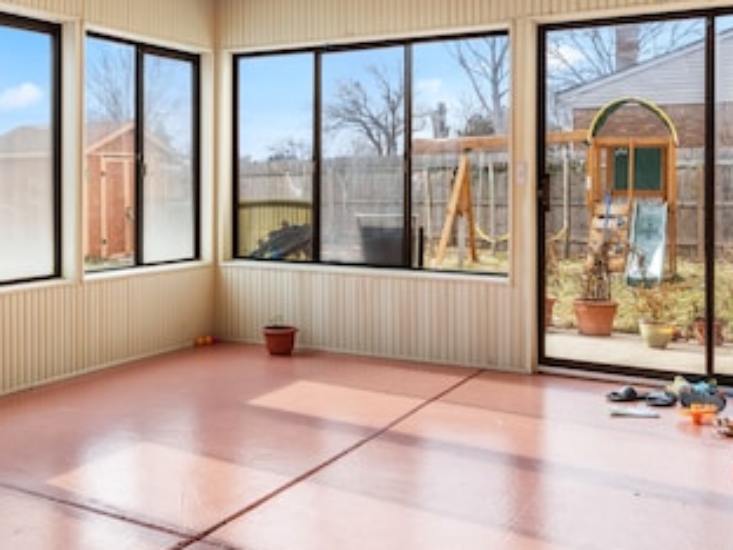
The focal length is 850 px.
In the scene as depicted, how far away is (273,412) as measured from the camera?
16.9ft

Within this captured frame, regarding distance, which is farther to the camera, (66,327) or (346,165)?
(346,165)

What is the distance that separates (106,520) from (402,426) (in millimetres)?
1956

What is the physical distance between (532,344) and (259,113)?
9.70 ft

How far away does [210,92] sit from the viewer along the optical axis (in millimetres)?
7227

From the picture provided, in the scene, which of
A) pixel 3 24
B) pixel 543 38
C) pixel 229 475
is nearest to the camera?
pixel 229 475

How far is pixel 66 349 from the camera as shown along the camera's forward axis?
585 centimetres

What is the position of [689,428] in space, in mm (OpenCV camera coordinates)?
(1762, 834, 5114)

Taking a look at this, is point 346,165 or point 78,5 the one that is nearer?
point 78,5

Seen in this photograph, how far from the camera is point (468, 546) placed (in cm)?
341

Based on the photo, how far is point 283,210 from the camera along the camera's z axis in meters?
7.31

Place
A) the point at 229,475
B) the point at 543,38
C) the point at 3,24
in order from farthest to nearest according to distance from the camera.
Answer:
the point at 543,38
the point at 3,24
the point at 229,475

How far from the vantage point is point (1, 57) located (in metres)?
5.35

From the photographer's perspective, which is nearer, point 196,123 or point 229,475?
point 229,475

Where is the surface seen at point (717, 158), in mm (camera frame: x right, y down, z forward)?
(2342, -805, 6079)

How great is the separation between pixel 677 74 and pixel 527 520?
379 centimetres

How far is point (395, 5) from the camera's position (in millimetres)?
6559

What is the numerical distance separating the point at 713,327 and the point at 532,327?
1165 millimetres

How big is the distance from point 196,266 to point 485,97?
2.75 metres

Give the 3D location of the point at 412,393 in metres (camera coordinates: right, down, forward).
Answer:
(0.28, 0.76, 5.73)

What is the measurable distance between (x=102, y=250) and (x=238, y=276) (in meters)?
1.41

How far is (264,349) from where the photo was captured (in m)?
7.08

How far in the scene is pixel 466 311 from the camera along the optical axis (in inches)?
259
